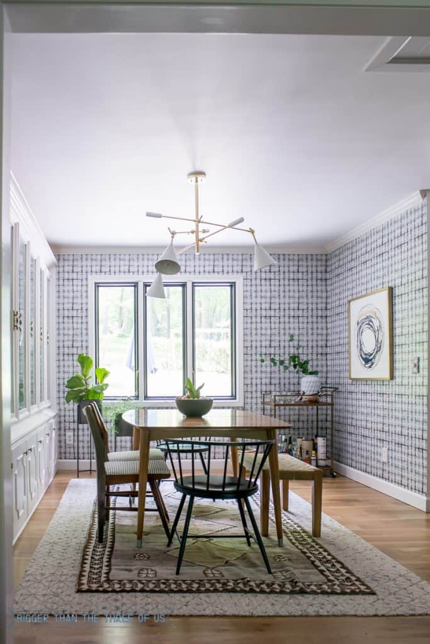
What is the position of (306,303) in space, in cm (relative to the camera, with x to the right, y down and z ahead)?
(109, -22, 731)

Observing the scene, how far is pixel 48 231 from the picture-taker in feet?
20.4

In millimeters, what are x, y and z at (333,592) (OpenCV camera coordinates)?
(601, 1366, 3102)

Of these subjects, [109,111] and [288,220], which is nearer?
[109,111]

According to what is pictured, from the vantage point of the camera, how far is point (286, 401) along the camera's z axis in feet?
22.7

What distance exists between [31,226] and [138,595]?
306 cm

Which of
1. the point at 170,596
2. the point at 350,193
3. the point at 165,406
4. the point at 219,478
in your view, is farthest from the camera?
the point at 165,406

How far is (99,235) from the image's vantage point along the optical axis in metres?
6.49

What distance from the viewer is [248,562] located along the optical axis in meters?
3.56

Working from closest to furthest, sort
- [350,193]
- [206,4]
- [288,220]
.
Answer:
[206,4], [350,193], [288,220]

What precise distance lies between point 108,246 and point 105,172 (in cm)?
283

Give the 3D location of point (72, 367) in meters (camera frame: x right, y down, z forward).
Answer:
(-1.64, 0.53, 7.09)

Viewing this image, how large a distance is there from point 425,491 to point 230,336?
312 cm

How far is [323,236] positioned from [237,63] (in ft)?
13.2

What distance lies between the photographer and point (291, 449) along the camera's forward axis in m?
6.78

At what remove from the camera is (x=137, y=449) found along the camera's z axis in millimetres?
5078

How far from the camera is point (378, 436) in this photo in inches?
226

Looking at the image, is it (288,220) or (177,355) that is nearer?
(288,220)

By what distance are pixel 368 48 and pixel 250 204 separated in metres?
2.66

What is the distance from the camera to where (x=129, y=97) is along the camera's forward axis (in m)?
3.12

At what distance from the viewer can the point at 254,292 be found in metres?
7.28

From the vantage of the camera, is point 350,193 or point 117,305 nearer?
point 350,193

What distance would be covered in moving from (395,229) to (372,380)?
1435 millimetres
